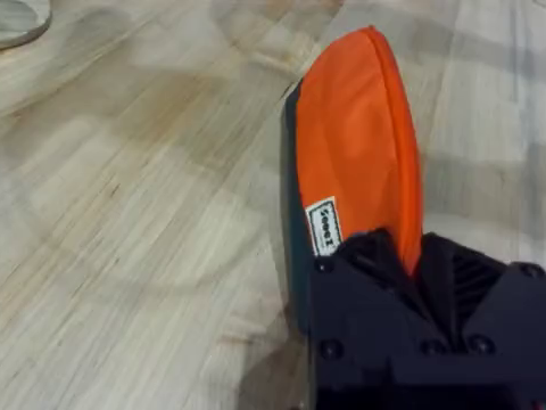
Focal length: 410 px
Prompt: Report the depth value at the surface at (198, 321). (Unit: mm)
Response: 231 millimeters

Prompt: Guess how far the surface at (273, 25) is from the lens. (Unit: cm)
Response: 42.0 centimeters

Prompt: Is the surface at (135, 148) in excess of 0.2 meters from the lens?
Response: yes

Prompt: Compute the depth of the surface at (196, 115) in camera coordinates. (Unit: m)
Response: 0.322 meters

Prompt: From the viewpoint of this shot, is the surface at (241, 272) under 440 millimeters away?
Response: yes

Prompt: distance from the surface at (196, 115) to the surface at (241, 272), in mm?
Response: 135 millimeters

